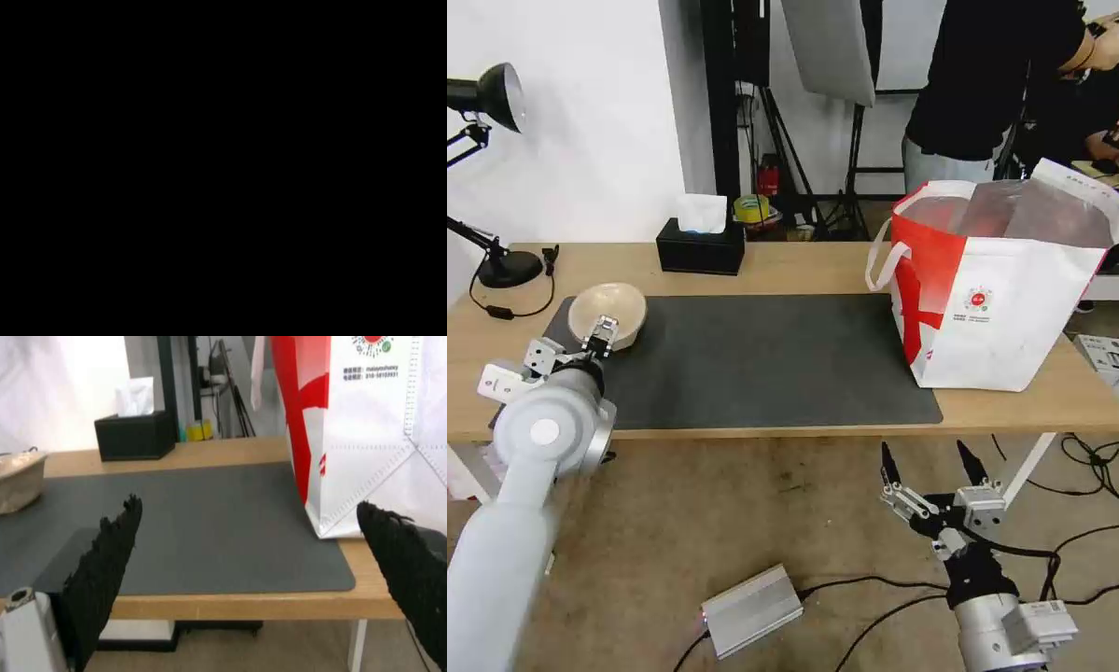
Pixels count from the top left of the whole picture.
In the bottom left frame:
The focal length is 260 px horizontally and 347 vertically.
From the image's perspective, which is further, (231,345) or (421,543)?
(231,345)

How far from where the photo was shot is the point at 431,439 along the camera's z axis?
0.979ft

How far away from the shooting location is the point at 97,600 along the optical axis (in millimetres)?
87

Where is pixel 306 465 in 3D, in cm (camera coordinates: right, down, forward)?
(11.6, -4.0, 36.1)

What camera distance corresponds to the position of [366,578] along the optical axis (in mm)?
304

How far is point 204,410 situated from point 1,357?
1.218m

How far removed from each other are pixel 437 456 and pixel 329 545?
0.482 feet

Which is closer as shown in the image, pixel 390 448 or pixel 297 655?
pixel 390 448

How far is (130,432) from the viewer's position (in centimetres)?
76.4

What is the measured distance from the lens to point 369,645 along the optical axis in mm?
1162

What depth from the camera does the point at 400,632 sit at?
1.194 m

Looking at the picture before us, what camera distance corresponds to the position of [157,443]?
0.762 metres

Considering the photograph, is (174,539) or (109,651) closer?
(174,539)

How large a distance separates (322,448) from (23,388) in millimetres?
1091

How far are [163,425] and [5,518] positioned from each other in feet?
1.372

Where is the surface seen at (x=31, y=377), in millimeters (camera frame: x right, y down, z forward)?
(-685, -339, 939)

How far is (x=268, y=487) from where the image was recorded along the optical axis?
0.530 metres
